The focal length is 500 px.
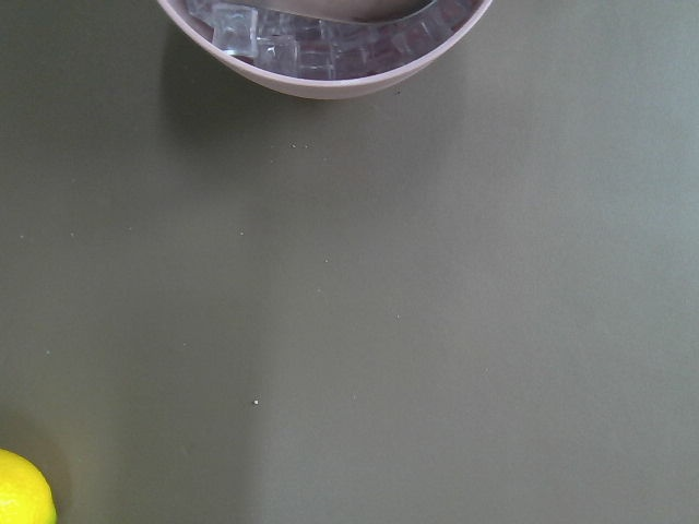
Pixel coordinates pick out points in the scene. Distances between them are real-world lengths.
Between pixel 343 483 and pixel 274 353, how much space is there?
0.322 feet

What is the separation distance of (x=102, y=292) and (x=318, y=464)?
0.604 ft

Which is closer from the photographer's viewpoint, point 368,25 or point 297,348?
point 368,25

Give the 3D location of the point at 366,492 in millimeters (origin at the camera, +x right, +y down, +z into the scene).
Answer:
(10, 156, 338)

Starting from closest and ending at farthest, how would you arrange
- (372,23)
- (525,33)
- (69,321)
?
1. (372,23)
2. (69,321)
3. (525,33)

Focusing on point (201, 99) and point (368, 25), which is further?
point (201, 99)

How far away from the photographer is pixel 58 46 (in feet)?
1.113

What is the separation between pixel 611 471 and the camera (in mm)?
346

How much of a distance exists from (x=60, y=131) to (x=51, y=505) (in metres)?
0.242

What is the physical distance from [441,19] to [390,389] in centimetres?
23.0

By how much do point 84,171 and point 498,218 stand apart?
0.925 ft

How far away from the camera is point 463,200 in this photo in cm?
34.9

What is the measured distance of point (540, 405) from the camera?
346 millimetres

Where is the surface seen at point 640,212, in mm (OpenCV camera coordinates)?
(203, -34, 354)

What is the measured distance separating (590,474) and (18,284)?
0.406 m

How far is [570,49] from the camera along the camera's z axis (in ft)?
1.169

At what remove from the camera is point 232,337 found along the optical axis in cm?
33.8

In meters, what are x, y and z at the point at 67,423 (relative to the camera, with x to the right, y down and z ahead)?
(-0.186, 0.107, 0.331)

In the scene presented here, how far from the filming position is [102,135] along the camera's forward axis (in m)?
0.339

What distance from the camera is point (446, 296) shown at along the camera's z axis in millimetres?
346

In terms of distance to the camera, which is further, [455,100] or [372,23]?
[455,100]

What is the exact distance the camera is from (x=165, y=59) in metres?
0.343

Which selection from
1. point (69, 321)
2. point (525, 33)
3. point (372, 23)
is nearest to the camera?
point (372, 23)
